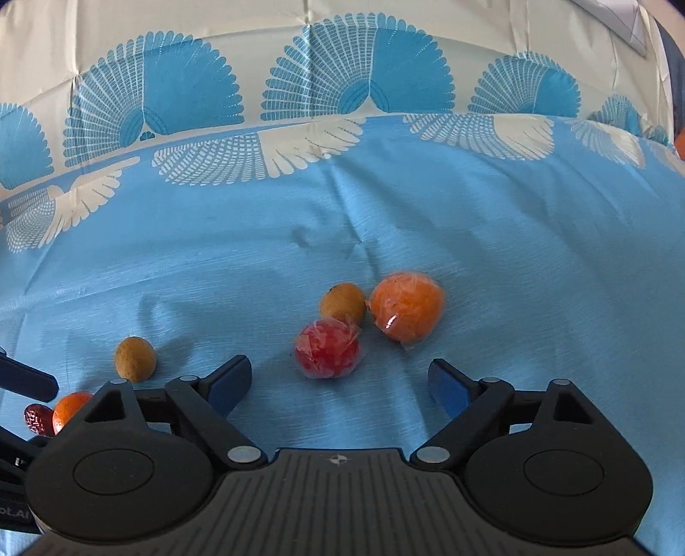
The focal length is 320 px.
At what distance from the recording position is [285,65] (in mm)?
316

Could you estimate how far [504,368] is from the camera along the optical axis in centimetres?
14.4

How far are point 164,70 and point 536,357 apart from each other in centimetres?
45.5

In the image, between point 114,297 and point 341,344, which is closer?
point 341,344

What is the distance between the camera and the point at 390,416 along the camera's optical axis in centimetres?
13.4

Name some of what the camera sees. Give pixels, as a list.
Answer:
- bare orange (71, 409)

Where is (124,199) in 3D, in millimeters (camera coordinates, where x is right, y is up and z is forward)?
(-228, 91, 274)

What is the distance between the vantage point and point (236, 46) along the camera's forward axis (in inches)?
11.30

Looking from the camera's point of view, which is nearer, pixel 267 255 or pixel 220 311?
pixel 220 311

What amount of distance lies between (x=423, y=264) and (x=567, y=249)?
0.12 meters

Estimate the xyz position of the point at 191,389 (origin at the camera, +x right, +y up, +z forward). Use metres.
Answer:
(-0.043, -0.030, 0.083)

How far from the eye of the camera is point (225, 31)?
0.888 feet

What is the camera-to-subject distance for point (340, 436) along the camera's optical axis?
0.425ft

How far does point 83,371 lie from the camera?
0.15 m

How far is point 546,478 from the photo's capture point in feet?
0.14

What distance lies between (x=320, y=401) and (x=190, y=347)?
78 millimetres

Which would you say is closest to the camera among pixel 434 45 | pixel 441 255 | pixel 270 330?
pixel 270 330

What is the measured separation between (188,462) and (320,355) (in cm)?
9.1
